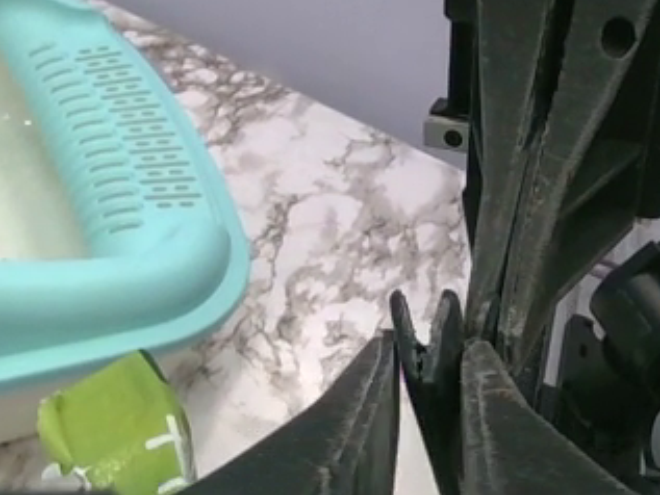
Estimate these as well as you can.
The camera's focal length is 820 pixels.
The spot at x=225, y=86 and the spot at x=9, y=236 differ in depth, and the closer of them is the spot at x=9, y=236.
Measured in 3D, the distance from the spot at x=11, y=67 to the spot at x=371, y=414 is 0.529m.
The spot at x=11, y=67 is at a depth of 0.572m.
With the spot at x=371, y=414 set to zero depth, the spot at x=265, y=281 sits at 0.498m.
